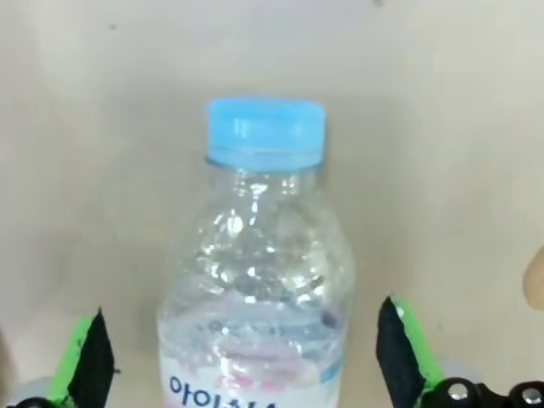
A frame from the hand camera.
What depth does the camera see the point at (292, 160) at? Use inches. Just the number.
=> 4.7
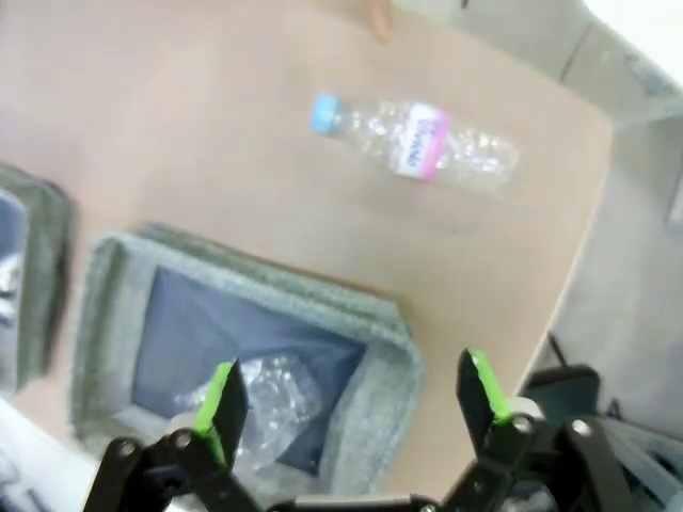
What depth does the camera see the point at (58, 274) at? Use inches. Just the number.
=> 13.1
